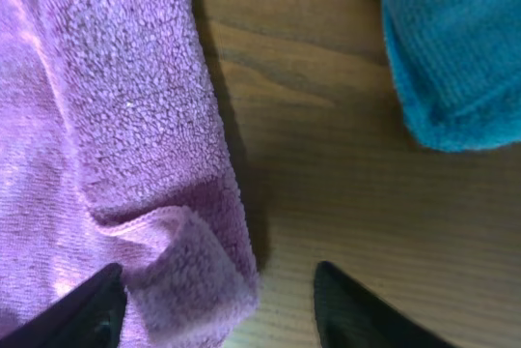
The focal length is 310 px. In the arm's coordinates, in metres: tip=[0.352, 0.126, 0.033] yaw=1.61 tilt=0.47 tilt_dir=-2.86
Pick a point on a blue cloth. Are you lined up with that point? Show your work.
Blue cloth: pixel (454, 39)
Going straight down, the gripper lands at: (221, 270)
Error right in the image ≈ 0.076 m
Error up in the image ≈ 0.079 m
Image right, in the arm's axes = (cos(yaw), sin(yaw)) = (cos(1.61), sin(1.61)) = (-0.039, 0.999)
Image up, in the arm's axes = (-sin(yaw), cos(yaw)) = (-0.999, -0.039)
Move = error right × image right + error up × image up = 0.076 × (-0.039, 0.999) + 0.079 × (-0.999, -0.039) = (-0.082, 0.073) m
Target = tip + move = (0.352, 0.126) + (-0.082, 0.073) = (0.270, 0.199) m
Distance to move = √((-0.082)² + 0.073²) = 0.110 m
Lined up (within 0.02 m)? 0.110 ≥ 0.02, so no
